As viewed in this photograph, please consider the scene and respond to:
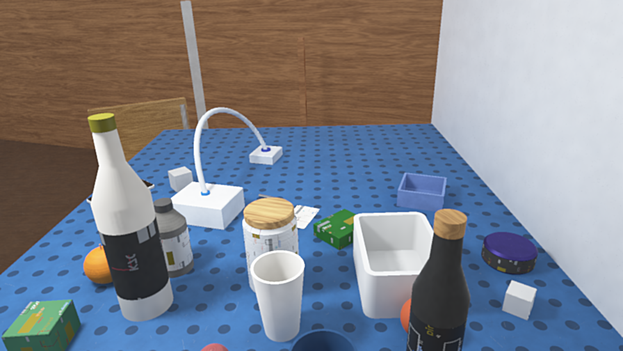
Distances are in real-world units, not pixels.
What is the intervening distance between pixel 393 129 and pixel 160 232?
948 millimetres

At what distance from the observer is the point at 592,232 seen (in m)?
0.597

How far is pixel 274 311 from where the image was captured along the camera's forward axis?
0.520 m

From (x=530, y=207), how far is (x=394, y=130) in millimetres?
654

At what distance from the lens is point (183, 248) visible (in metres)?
0.673

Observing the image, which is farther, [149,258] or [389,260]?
[389,260]

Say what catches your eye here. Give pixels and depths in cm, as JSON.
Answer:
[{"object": "cup", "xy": [279, 295], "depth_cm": 50.5}, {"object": "box", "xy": [43, 326], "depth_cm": 52.2}, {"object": "bottle", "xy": [128, 228], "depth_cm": 53.0}, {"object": "tray", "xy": [423, 186], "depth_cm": 95.0}]

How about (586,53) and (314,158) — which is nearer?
(586,53)

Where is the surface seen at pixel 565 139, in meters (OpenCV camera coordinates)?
(0.417, -0.059, 0.656)

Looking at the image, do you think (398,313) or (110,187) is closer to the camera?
(110,187)

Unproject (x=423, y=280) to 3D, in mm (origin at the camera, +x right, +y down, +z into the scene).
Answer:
(117, 109, 417)

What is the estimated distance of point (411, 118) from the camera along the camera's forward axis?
9.013 feet

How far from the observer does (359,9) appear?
257.2cm

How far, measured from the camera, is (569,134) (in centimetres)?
64.7

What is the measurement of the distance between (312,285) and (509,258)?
0.324 metres

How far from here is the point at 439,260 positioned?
1.310 ft

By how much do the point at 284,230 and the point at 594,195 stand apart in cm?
46.0

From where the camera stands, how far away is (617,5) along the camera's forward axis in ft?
1.765
